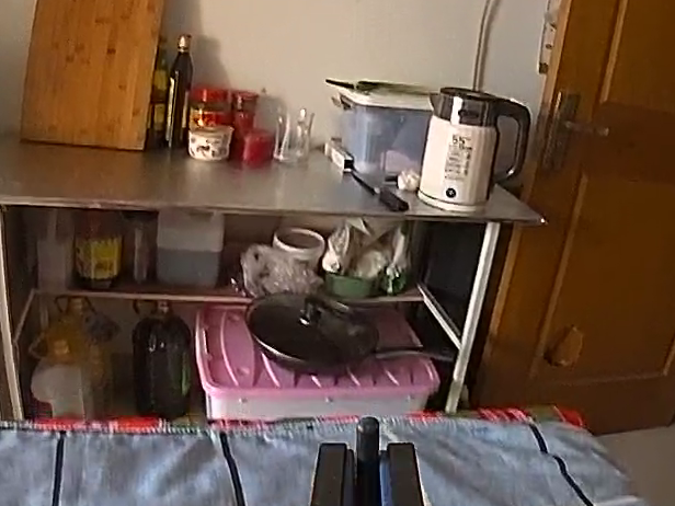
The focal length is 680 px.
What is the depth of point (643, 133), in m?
1.522
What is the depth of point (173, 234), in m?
1.538
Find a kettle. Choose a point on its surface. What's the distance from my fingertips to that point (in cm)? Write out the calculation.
Where the fingertips would meet: pixel (370, 464), depth ≈ 13.1 cm
Kettle: pixel (461, 171), depth ≈ 132.7 cm
Forward = object depth - fingertip depth = 132.7 - 13.1 = 119.6 cm
Right of the fingertips ≈ 18.1 cm
Down from the fingertips ≈ -26.9 cm
Distance = sqrt(forward^2 + right^2 + down^2) = sqrt(119.6^2 + 18.1^2 + (-26.9)^2) = 123.9 cm
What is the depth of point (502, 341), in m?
1.682
